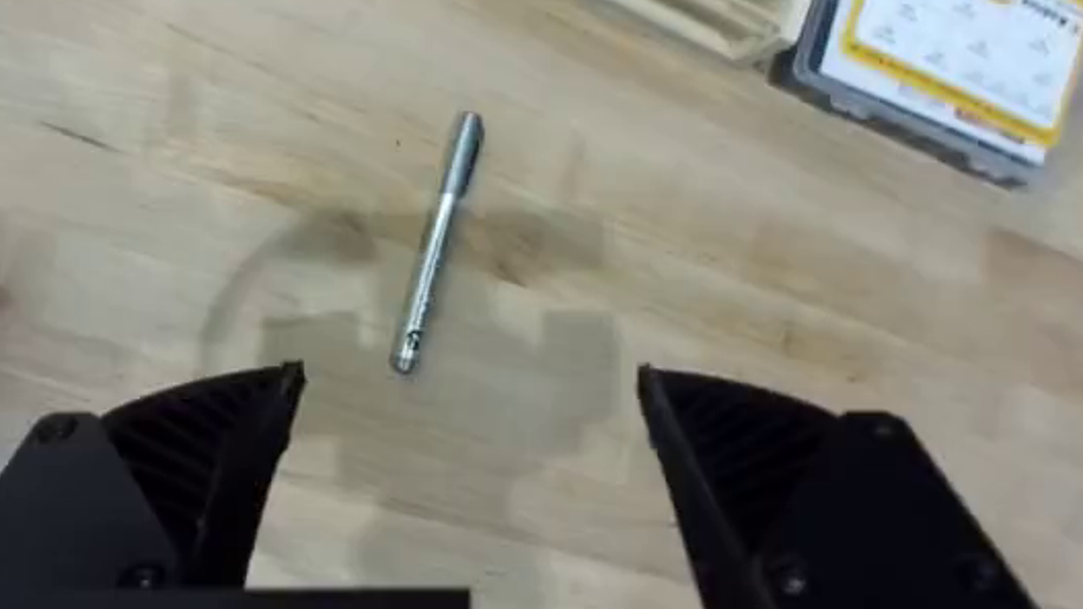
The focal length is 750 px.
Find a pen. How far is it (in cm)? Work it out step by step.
Location: (436, 241)
Opposite edges: (402, 373), (473, 113)
Apparent span = √((473 - 402)² + (373 - 113)²) = 270 px
Actual span ≈ 14.1 cm
Depth = focal length × actual span / apparent span = 750 × 14.1 / 270 = 39.2 cm
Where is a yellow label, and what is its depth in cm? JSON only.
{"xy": [966, 38], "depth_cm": 42.8}
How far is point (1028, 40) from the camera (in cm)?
43.8
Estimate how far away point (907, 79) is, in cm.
42.2
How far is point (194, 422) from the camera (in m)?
0.153
